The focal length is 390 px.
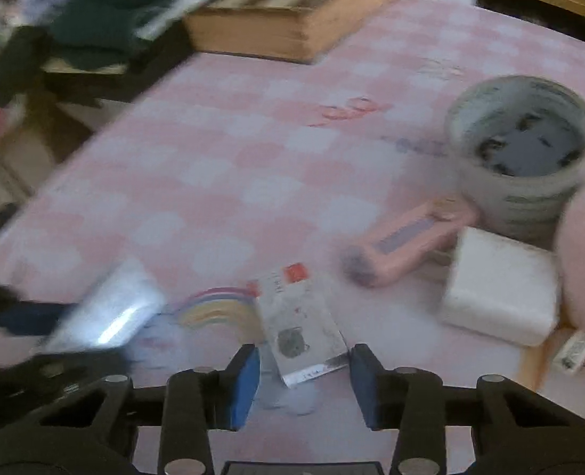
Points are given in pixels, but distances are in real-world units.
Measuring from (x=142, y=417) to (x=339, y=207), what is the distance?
0.17m

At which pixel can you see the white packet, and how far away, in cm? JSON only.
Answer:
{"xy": [301, 325], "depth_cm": 16.2}

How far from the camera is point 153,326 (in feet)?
0.65

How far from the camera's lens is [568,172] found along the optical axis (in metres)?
0.15

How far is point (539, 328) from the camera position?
0.469 feet

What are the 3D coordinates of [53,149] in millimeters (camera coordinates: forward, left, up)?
(567, 396, 150)

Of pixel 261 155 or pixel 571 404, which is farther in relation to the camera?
pixel 261 155

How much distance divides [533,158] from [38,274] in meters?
0.31

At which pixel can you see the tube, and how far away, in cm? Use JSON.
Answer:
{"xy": [112, 312], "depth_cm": 17.4}

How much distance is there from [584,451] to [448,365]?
0.12 meters

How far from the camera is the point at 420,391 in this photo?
8.4 centimetres

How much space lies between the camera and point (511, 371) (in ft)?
0.51

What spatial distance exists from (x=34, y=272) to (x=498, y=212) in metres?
0.29

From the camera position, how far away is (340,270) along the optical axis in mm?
202

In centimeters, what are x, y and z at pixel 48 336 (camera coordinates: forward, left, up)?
(16.6, 12.0, -4.7)

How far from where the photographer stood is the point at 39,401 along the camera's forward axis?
0.12m

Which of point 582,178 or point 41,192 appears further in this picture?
point 41,192

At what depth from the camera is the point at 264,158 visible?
263mm

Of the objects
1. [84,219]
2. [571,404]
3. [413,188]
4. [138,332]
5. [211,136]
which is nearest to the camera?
[571,404]
